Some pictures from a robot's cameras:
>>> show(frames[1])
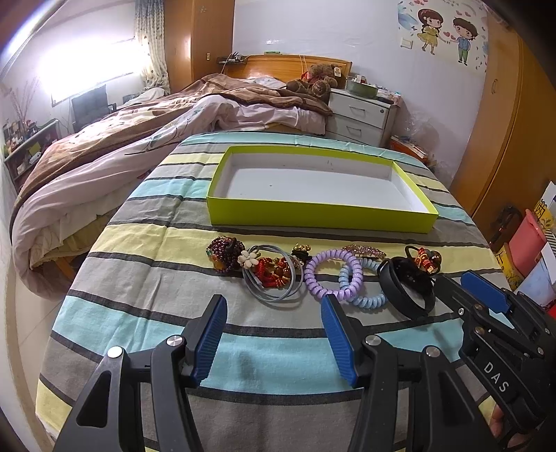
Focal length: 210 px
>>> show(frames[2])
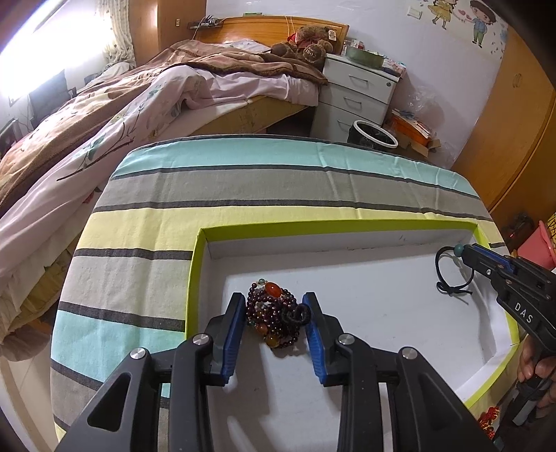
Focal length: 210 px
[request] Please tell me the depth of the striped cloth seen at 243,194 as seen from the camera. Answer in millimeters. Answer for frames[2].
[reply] Around 186 mm.
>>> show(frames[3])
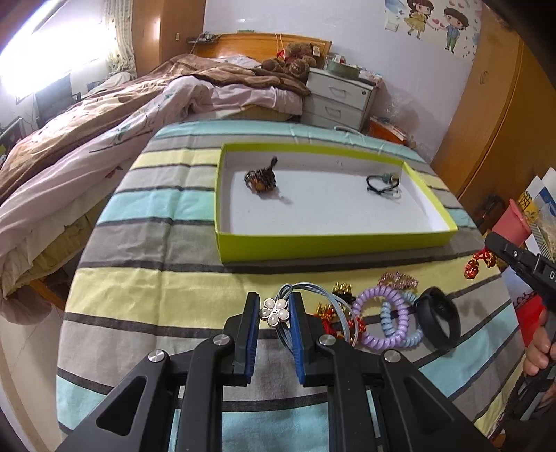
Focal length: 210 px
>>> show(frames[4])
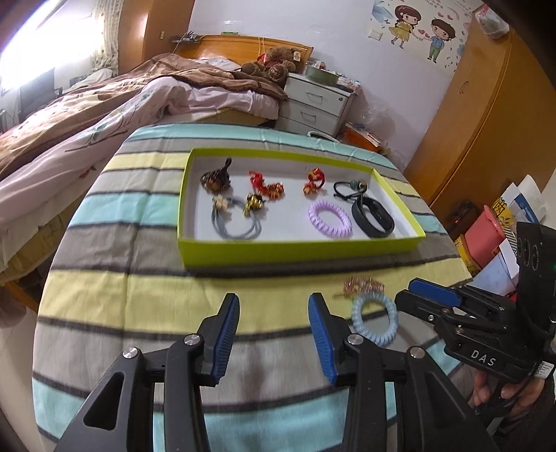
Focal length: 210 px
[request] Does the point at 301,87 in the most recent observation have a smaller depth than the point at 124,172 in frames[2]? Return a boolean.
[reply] False
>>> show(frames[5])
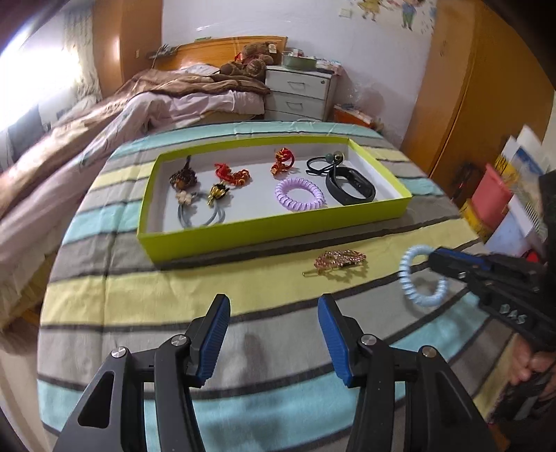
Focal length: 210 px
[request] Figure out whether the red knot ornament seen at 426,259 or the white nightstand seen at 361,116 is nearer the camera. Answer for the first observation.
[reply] The red knot ornament.
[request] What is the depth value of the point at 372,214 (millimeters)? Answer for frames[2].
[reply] Around 189 mm.
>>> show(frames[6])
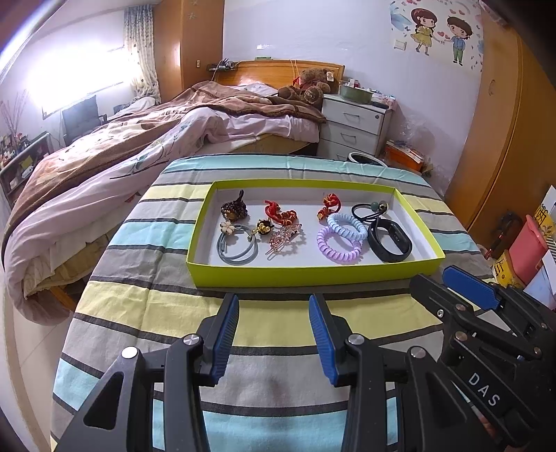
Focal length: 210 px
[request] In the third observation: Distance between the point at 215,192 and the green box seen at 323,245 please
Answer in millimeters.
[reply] Around 100 mm.
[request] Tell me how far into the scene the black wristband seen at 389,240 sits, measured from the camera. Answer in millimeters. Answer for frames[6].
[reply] Around 253 mm.
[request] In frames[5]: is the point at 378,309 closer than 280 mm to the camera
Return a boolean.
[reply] True
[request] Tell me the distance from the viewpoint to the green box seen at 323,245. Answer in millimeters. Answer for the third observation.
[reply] Around 168 mm.
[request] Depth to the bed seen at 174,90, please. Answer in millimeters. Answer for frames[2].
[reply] Around 396 mm.
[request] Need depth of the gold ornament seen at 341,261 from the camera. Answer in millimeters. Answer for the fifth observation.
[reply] Around 178 mm.
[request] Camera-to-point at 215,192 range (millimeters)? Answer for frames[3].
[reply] Around 172 mm.
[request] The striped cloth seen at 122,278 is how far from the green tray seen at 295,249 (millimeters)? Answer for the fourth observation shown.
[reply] Around 145 mm.
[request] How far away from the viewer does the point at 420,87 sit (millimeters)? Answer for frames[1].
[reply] Around 965 mm.
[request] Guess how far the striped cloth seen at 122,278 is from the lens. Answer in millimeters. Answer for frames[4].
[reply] Around 136 mm.
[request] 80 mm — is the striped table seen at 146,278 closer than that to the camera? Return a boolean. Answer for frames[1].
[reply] False
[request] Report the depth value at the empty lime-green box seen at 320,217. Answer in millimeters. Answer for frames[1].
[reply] Around 215 mm.
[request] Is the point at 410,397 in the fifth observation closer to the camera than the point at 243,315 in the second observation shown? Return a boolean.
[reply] True
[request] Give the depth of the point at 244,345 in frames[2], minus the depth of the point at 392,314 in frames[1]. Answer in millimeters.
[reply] -43 mm.
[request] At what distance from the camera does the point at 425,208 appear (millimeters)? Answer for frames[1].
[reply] Around 238 mm.
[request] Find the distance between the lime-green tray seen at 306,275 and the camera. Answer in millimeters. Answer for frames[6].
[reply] Around 185 mm.
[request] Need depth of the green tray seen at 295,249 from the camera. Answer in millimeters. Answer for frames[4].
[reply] Around 173 mm.
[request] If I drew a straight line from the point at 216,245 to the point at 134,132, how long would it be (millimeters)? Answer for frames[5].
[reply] Around 644 mm.
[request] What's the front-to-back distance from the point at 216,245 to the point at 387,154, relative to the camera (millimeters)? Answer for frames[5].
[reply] Around 182 mm.
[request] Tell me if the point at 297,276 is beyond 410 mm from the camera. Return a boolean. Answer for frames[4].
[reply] False
